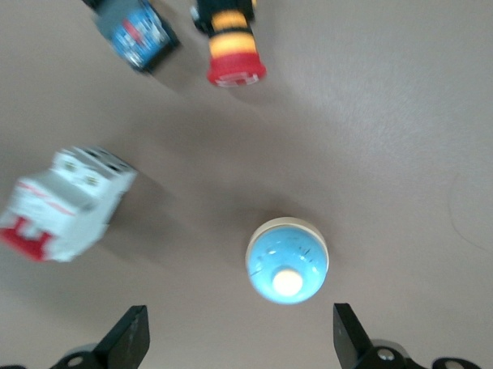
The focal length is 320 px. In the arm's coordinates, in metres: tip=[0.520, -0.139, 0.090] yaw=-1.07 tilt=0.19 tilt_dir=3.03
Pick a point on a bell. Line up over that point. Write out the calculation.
Bell: at (287, 260)
Spot straight below the gripper: (254, 256)
Error right in the picture: about 0.023 m
Error up in the picture: about 0.001 m
Picture right, in the arm's axes = (cos(yaw), sin(yaw)) = (cos(-1.07), sin(-1.07)) = (0.480, -0.877)
Picture up, in the arm's axes = (-sin(yaw), cos(yaw)) = (0.877, 0.480)
Move = error right * picture right + error up * picture up = 0.023 * (0.480, -0.877) + 0.001 * (0.877, 0.480) = (0.012, -0.020) m
New position = tip + move = (0.520, -0.139) + (0.012, -0.020) = (0.532, -0.159) m
Length of the move = sqrt(0.012^2 + (-0.020)^2) = 0.023 m
Lined up before moving (within 0.02 m)? 0.023 >= 0.02, so no
